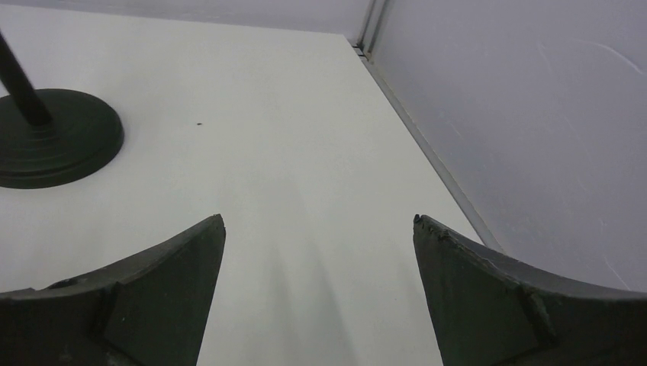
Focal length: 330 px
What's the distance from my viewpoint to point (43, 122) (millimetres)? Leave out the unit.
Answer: 275
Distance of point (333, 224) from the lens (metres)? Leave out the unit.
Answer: 0.293
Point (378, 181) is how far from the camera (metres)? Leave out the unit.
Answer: 0.344
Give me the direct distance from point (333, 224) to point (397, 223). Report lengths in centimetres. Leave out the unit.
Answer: 6.4
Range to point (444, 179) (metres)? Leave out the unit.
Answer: 0.399
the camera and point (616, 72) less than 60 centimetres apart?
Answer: Yes
